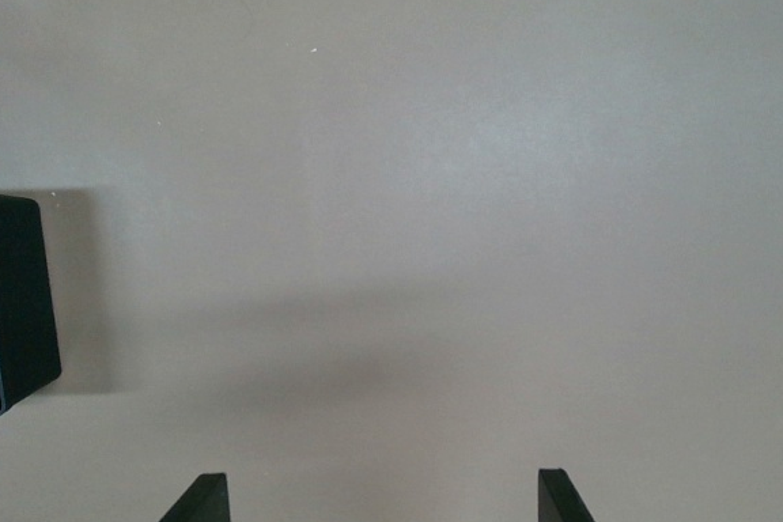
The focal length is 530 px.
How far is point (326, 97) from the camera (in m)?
0.59
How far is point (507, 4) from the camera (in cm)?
57.0
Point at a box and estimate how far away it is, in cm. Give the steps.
Position in the image: (11, 301)
Edge pixels: (21, 197), (21, 400)
Size in the image = 400 - 197 = 203 px
Real size ~ 22.3 cm
Distance from the camera = focal length * real size / size in the image = 530 * 22.3 / 203 = 58.2 cm
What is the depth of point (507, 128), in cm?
59.1
